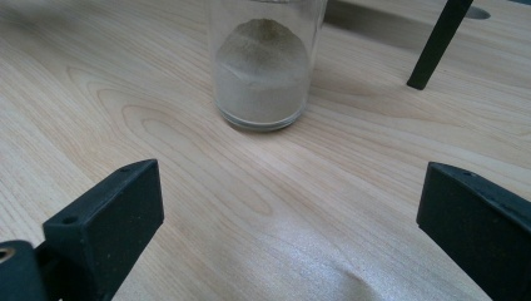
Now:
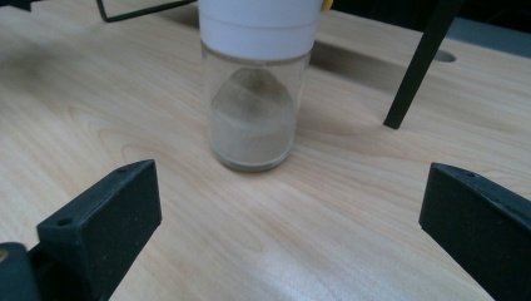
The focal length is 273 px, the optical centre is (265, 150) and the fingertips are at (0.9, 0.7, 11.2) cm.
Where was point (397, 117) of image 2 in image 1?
[422, 77]
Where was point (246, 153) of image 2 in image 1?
[254, 111]
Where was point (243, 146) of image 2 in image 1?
[251, 102]
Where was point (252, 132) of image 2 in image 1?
[261, 86]
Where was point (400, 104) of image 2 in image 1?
[425, 65]
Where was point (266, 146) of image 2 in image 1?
[276, 102]
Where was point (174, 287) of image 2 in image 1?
[176, 251]
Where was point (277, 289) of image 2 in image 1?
[288, 254]
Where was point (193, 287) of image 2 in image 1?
[196, 251]
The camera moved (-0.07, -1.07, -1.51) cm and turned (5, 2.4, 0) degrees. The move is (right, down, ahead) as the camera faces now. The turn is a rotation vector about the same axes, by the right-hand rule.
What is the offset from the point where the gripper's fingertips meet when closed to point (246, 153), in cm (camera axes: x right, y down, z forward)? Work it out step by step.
In image 1: (254, 111)
Lens distortion: small
Without the rotation = (254, 111) rotated by (-5, -2.4, 0) degrees = (243, 135)
Disparity in y = 135 − 153 = -18 px
Pixels from centre = 135 − 150 = -15 px
Depth = (focal length × move down − pixels from centre × move ahead) ÷ disparity = (273 × (-1.07) − (-15) × (-1.51)) ÷ (-18) = (-292.11 − 22.65) ÷ (-18) = -314.76 ÷ (-18) = 17.5 cm
Right of the camera = (x − centre x) × depth ÷ focal length = (246 − 265) × 17.5 ÷ 273 = -1.2 cm
Down from the camera = (y − centre y) × depth ÷ focal length = (153 − 150) × 17.5 ÷ 273 = 0.2 cm
From the fingertips = (right, down, depth) − fingertips = (-1.2, 0.2, 17.5) − (0.9, 0.7, 11.2) = (-2.1, -0.5, 6.3) cm
Between the fingers? no
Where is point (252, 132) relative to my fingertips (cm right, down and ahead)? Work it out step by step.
In image 1: (261, 86)
Lens distortion: small
Without the rotation = (261, 86) rotated by (-5, -2.4, 0) degrees = (250, 111)
Disparity in y = 111 − 132 = -21 px
Pixels from centre = 111 − 150 = -39 px
Depth = (focal length × move down − pixels from centre × move ahead) ÷ disparity = (273 × (-1.07) − (-39) × (-1.51)) ÷ (-21) = (-292.11 − 58.89) ÷ (-21) = -351 ÷ (-21) = 16.7 cm
Right of the camera = (x − centre x) × depth ÷ focal length = (252 − 265) × 16.7 ÷ 273 = -0.8 cm
Down from the camera = (y − centre y) × depth ÷ focal length = (132 − 150) × 16.7 ÷ 273 = -1.1 cm
From the fingertips = (right, down, depth) − fingertips = (-0.8, -1.1, 16.7) − (0.9, 0.7, 11.2) = (-1.7, -1.8, 5.5) cm
Between the fingers? no
